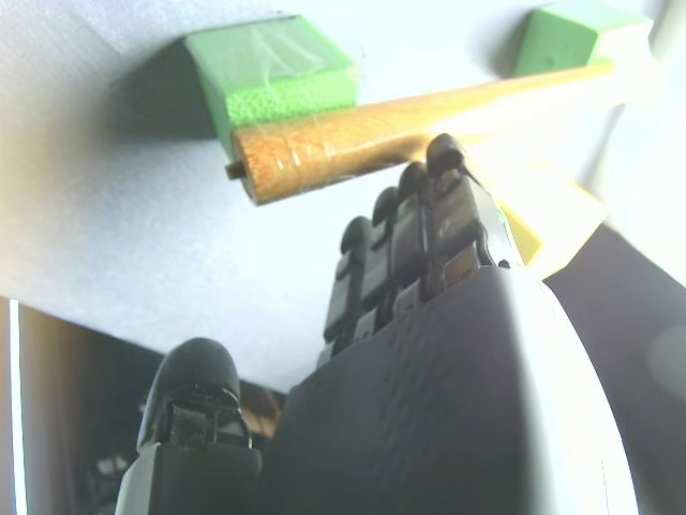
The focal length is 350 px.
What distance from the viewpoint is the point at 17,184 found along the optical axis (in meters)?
0.169

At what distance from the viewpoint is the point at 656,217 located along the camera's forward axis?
0.435 m

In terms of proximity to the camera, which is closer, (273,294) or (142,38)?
(142,38)

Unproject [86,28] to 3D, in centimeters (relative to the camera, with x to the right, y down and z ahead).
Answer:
(-11.9, -10.4, 14.5)

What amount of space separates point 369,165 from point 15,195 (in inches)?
7.02

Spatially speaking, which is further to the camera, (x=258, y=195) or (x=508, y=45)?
(x=508, y=45)

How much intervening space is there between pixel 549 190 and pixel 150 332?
1.273 feet

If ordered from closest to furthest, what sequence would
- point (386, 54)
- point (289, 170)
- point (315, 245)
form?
point (289, 170), point (386, 54), point (315, 245)

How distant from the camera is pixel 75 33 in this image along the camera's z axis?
145 mm

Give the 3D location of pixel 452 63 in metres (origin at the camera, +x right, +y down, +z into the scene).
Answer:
(0.061, -0.150, 0.252)

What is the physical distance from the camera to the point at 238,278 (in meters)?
0.286

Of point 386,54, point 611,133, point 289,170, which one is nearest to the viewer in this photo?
point 289,170

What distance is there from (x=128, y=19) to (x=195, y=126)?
0.053 m

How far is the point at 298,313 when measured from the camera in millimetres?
362

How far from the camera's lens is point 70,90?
0.513 feet

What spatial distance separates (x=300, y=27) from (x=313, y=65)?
0.047 metres

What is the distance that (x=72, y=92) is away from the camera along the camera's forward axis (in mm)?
157

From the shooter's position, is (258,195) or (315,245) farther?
(315,245)

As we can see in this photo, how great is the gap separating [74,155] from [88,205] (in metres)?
0.030

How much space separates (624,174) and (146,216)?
0.529 metres

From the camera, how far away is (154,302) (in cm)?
25.9

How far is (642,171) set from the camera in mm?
431

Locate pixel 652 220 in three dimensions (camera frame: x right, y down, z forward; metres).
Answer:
(0.360, -0.068, 0.441)
